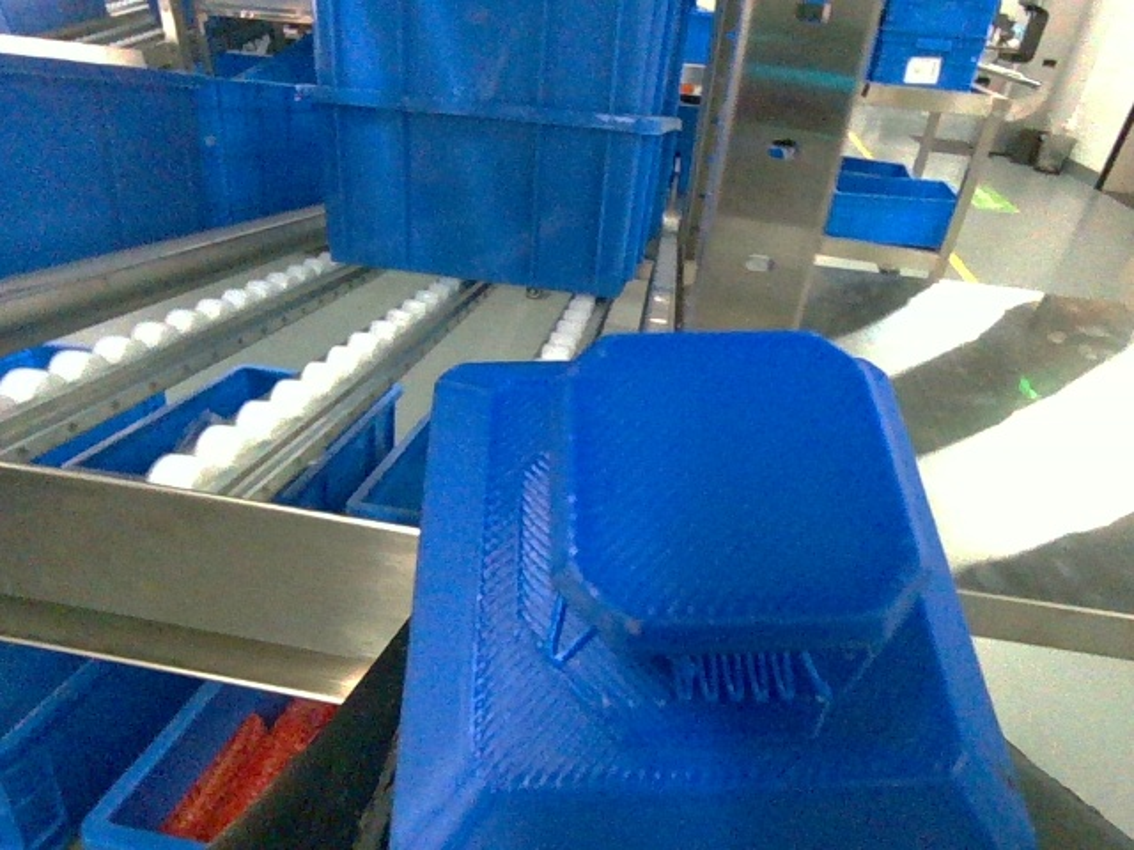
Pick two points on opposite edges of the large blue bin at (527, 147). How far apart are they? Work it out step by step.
Actual size ≈ 31.7 cm
Edges: (333, 147), (660, 147)
Apparent size = 660 − 333 = 327 px
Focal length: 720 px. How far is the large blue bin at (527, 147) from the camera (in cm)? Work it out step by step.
Depth = focal length × actual size / apparent size = 720 × 31.7 / 327 = 69.8 cm
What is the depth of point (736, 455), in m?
0.062
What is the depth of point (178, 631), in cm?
31.2
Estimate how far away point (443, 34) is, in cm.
63.7
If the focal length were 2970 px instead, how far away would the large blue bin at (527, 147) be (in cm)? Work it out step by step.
Depth = focal length × actual size / apparent size = 2970 × 31.7 / 327 = 287.9 cm
